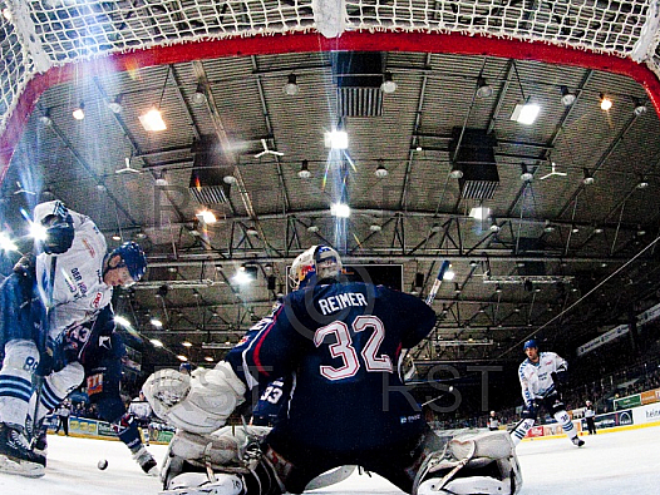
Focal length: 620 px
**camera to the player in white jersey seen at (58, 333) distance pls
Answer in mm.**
3248 millimeters

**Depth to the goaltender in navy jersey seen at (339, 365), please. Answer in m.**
2.075 meters

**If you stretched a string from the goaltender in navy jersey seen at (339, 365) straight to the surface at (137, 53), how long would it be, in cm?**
116.5 centimeters

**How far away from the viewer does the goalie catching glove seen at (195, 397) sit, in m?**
1.996 meters

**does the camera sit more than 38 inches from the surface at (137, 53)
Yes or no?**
yes

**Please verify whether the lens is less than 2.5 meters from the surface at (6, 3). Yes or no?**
yes

